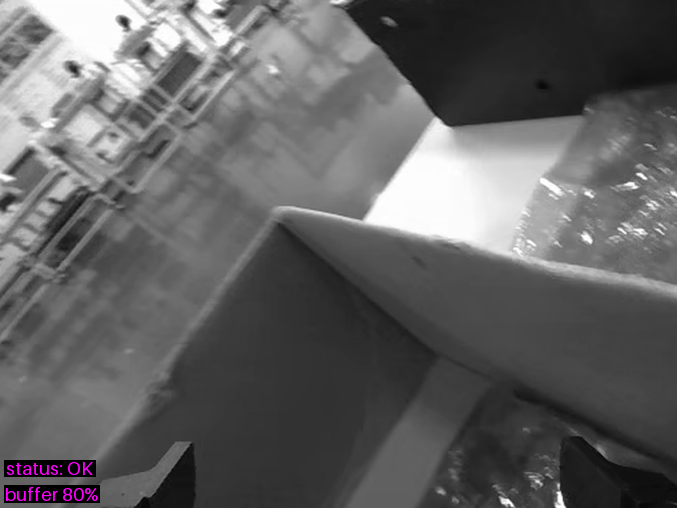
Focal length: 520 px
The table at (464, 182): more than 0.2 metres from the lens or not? Yes
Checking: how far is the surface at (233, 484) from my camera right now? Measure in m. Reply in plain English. Somewhere near 0.30 metres.
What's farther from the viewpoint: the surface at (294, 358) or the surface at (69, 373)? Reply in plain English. The surface at (69, 373) is further.
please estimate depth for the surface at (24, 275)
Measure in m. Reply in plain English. 6.19 metres from the camera.
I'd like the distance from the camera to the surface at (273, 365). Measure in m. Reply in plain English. I'd say 0.30 metres.
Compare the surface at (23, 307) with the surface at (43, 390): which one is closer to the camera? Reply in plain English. The surface at (43, 390).
